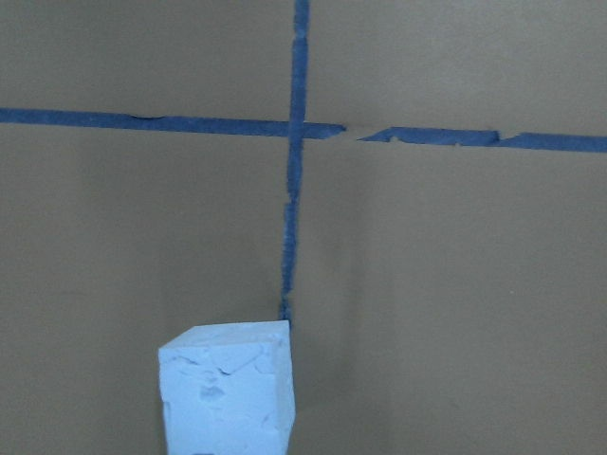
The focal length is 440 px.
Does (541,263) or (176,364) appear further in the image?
(541,263)

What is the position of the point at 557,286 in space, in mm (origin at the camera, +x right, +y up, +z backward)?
(155, -37, -269)

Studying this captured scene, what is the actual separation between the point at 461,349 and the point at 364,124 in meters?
0.153

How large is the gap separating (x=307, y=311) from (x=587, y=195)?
0.613 ft

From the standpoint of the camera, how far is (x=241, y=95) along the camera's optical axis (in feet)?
0.929

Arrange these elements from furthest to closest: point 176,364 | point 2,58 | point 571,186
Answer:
point 2,58, point 571,186, point 176,364

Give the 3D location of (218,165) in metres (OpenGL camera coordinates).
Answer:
(-0.056, 0.039, -0.283)

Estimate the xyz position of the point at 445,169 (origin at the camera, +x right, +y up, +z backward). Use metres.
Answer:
(0.088, 0.036, -0.275)

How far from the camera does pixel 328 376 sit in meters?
0.278

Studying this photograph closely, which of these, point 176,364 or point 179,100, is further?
point 179,100

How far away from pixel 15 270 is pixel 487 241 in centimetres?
30.6

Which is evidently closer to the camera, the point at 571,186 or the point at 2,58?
the point at 571,186

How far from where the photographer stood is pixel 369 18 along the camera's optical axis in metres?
0.279

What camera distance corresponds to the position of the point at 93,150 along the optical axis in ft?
0.945

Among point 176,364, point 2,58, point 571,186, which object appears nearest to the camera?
point 176,364

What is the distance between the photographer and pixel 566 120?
270 millimetres

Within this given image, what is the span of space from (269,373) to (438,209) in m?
0.143

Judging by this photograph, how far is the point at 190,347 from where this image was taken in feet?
0.721

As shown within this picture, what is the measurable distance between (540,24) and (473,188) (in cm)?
11.0

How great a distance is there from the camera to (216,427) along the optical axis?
21.6cm

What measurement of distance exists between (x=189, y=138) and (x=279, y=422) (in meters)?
0.179

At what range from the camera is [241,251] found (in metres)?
0.282

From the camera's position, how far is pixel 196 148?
11.19 inches
